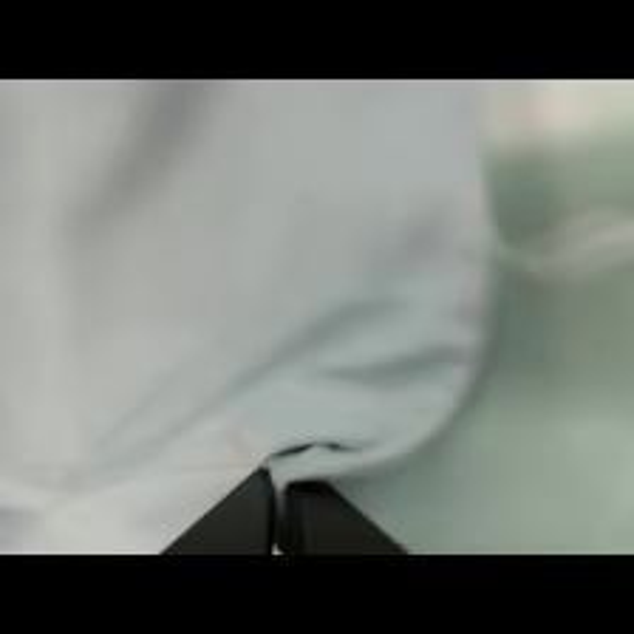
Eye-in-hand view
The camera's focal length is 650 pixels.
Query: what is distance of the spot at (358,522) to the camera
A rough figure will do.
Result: 6 inches.
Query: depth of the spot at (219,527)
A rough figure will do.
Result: 6 inches.
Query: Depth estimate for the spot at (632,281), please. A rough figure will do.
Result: 6 inches.
